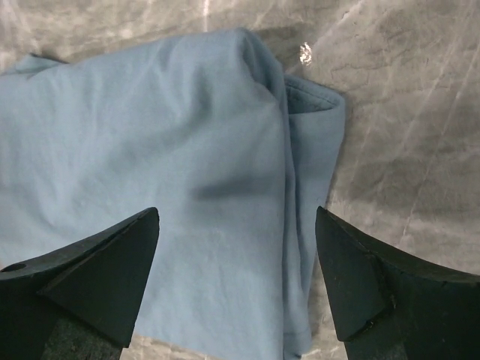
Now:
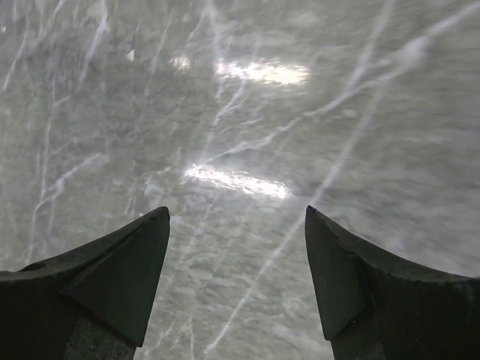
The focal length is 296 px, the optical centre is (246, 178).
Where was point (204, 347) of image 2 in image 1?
out of view
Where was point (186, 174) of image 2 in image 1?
hidden
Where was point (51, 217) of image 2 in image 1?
hidden
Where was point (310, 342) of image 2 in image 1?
out of view
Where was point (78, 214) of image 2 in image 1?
hidden
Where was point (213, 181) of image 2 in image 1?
hidden
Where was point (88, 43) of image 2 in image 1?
out of view
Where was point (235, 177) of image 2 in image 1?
hidden
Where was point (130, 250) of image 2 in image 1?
on the gripper
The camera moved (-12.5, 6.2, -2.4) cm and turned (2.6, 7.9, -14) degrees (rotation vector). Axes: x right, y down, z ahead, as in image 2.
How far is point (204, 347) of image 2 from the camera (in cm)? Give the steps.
In image 1: out of view, so can't triangulate
Estimated depth ~ 33.3 cm
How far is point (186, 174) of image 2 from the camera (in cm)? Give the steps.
In image 1: hidden, so can't triangulate
Estimated depth ~ 28.3 cm
